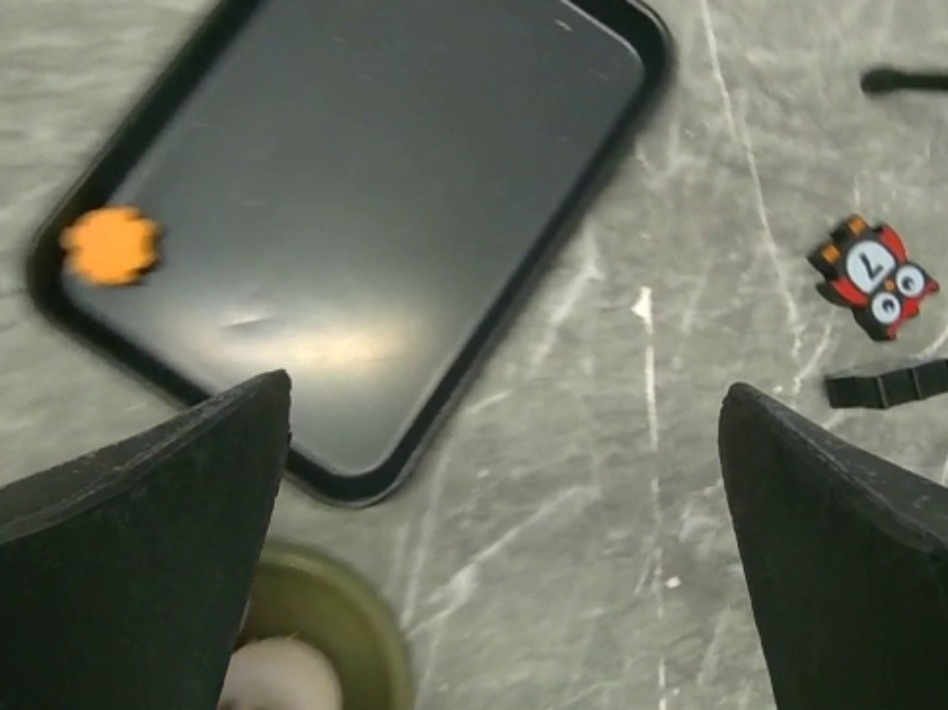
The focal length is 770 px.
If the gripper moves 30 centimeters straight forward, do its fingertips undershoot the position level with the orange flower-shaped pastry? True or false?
false

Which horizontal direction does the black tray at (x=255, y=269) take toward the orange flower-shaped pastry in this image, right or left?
left

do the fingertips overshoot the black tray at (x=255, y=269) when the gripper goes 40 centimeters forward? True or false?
true

